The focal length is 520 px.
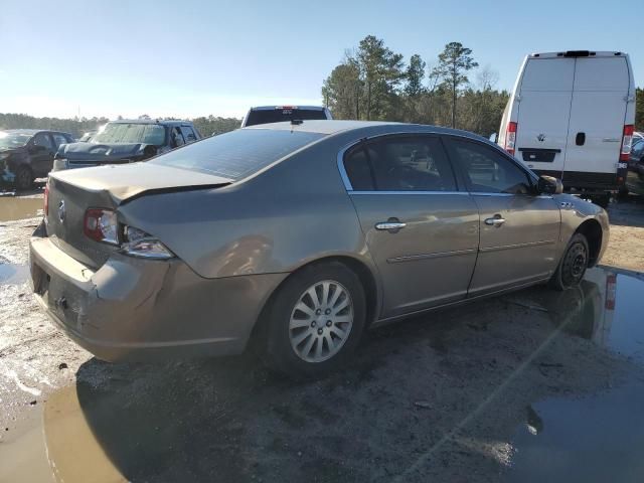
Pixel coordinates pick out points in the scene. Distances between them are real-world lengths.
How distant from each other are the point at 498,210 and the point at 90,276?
3.03 metres

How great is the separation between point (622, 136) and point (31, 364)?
31.6ft

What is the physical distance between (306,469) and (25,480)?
1.29 meters

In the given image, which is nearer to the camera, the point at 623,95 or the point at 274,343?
the point at 274,343

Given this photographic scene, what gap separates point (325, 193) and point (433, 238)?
3.09ft

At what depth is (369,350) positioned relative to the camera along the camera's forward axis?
12.5ft

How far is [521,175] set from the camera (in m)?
4.59

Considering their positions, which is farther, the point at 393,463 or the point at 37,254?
the point at 37,254

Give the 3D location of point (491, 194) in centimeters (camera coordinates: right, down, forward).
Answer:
(137, -38, 421)

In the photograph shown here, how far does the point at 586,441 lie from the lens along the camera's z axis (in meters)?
2.80

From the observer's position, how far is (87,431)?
2764mm

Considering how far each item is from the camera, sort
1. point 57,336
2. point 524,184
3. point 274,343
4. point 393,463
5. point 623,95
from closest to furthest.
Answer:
point 393,463 < point 274,343 < point 57,336 < point 524,184 < point 623,95

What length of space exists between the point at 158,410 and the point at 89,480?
58cm

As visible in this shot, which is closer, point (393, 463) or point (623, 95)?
point (393, 463)

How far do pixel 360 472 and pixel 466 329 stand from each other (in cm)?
206

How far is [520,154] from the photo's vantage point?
997 centimetres

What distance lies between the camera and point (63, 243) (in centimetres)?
311

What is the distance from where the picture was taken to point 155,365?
347cm

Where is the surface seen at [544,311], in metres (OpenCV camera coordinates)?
(2.04, 0.64, 4.79)

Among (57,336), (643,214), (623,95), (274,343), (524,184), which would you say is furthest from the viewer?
(643,214)

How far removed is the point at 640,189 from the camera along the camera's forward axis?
37.4ft

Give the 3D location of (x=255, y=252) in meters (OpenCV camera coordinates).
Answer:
(-0.36, 0.06, 2.82)

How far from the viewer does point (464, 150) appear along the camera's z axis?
13.6 ft
